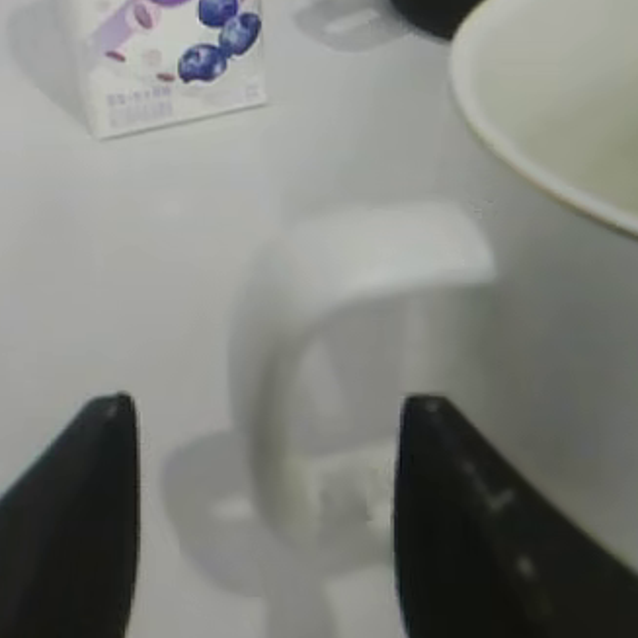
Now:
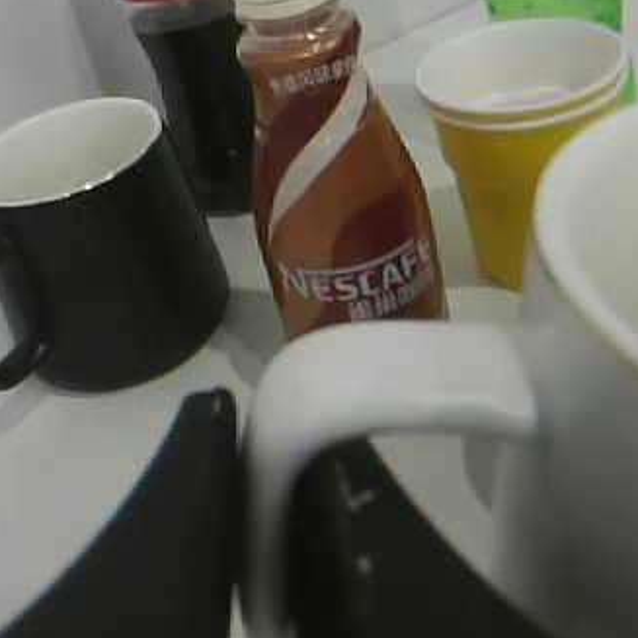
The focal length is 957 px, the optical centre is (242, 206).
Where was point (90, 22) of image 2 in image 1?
out of view
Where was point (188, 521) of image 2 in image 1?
on the gripper
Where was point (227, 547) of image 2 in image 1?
on the gripper
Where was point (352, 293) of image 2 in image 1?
out of view
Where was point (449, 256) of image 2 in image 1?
out of view
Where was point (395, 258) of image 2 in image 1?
out of view
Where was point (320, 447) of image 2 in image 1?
on the gripper
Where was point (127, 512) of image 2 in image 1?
on the gripper
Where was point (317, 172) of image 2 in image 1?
out of view
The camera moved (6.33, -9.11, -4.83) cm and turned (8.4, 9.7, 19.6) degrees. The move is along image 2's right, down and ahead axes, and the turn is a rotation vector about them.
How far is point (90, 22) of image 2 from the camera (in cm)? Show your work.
Same point in image 1: out of view, so can't triangulate
Depth: about 50.3 cm
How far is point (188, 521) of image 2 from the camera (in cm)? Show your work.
Same point in image 1: it moves with the camera, so can't triangulate
Depth: about 8.7 cm
